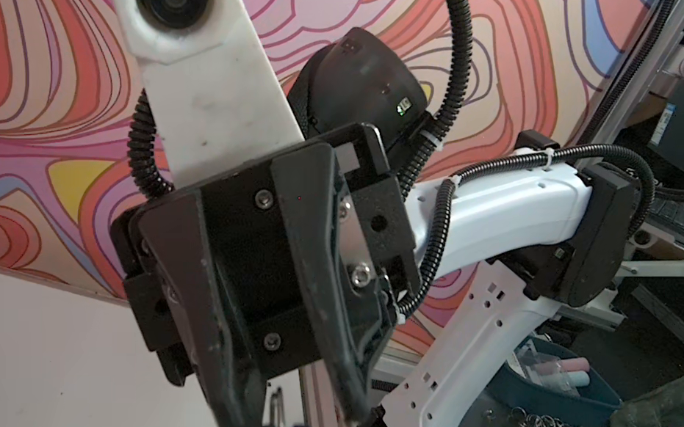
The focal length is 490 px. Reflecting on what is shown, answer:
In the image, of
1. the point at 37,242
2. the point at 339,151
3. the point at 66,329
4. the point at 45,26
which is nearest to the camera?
the point at 339,151

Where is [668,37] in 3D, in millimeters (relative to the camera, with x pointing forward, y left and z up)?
(703, -428, 222)

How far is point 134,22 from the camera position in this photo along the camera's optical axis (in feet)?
0.474

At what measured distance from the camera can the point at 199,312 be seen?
0.141 meters

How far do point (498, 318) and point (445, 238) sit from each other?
7.18 inches

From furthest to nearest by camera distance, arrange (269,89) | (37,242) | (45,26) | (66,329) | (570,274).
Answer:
(37,242), (66,329), (45,26), (570,274), (269,89)

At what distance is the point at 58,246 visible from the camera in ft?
2.345

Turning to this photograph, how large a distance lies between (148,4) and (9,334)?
1.949 ft

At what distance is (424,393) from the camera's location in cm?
51.1

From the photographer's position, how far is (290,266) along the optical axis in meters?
0.179

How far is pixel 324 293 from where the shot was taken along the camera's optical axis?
0.140m

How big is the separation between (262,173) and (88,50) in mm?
556

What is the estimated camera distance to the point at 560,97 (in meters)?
0.745

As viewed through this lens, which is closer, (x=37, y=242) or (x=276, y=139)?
(x=276, y=139)

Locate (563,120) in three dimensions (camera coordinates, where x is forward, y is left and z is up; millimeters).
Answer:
(762, -317, 130)

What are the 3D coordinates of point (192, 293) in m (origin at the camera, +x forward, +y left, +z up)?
(0.143, 0.044, -0.022)

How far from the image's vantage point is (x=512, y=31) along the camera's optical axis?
68.5cm

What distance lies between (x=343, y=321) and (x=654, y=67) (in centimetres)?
74.2

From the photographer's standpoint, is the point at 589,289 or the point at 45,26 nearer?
the point at 589,289

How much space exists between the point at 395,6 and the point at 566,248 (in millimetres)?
359

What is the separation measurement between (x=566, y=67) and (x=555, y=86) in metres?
0.026

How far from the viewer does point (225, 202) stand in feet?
0.549

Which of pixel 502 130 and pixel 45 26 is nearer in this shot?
pixel 45 26
